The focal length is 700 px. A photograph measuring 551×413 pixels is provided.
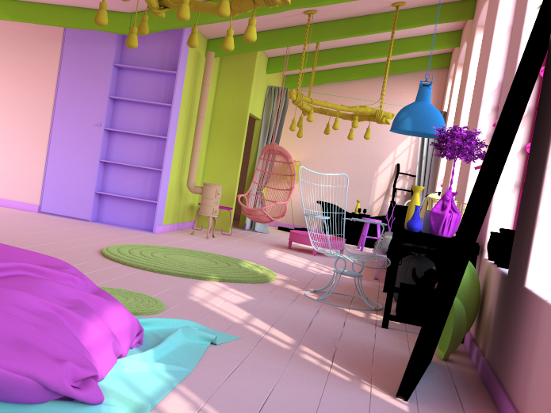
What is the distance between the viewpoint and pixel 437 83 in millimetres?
14746

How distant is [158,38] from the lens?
10255 millimetres

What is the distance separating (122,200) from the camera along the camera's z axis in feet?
34.1

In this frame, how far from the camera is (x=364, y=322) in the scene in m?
5.92

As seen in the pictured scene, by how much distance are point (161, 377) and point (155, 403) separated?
39 cm

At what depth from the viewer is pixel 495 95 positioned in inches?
302

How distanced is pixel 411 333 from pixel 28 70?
23.9ft

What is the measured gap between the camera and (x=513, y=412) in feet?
11.8

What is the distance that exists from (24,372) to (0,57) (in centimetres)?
888

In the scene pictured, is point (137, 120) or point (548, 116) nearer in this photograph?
point (548, 116)

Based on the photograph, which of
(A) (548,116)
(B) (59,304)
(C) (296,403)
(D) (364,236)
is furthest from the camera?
(D) (364,236)

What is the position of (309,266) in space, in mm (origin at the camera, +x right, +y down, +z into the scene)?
(439, 783, 9175)

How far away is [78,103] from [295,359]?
277 inches

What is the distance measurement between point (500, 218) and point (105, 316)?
11.1 feet

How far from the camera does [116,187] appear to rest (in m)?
10.4

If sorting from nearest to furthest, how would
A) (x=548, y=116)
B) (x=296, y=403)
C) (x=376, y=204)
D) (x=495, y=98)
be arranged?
(x=296, y=403) < (x=548, y=116) < (x=495, y=98) < (x=376, y=204)

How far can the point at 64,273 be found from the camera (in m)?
3.73

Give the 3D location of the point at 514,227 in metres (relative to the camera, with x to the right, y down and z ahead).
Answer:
(1.89, 0.16, 5.67)

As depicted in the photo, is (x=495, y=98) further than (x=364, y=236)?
No

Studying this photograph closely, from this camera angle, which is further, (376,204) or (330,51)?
(376,204)

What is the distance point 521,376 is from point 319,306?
2.80 m

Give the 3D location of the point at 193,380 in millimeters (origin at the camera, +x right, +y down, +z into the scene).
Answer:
(-421, 889, 3562)

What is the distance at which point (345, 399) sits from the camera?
12.1 ft
